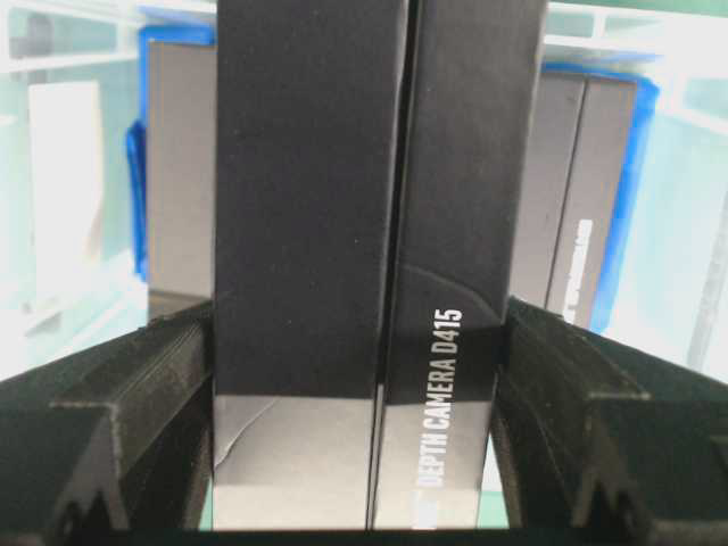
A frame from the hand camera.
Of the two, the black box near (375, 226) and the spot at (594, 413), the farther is the black box near (375, 226).
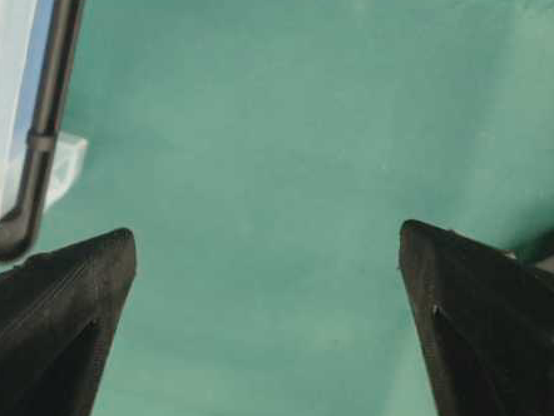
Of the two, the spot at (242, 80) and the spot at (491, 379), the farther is the spot at (242, 80).
